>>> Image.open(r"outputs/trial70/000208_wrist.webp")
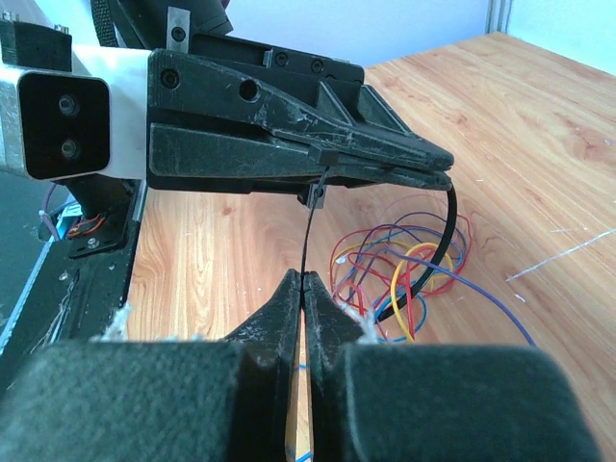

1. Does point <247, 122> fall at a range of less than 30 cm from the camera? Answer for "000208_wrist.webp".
Yes
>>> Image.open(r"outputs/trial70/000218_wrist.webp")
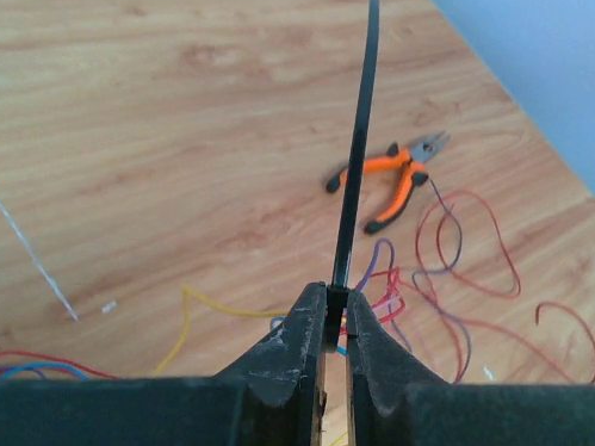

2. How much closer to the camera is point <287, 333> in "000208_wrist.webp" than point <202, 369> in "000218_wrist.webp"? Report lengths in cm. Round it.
22
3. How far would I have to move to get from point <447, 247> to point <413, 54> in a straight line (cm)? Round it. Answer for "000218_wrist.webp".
27
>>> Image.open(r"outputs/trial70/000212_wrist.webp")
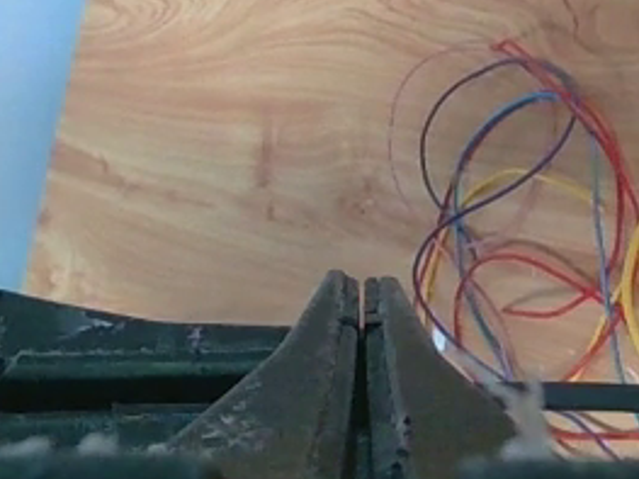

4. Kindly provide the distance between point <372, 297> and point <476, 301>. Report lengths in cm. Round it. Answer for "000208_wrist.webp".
9
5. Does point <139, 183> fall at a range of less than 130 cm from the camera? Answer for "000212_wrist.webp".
Yes
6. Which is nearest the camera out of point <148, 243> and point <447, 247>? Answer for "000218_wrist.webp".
point <148, 243>
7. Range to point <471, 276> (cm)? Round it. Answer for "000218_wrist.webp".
41
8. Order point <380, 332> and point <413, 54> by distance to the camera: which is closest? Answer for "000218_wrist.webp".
point <380, 332>
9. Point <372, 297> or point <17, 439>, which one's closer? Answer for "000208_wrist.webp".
point <17, 439>
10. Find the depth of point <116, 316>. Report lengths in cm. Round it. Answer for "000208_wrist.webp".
38
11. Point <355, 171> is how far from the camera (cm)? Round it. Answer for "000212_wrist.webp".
44
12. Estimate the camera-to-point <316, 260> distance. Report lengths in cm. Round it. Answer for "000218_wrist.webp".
37
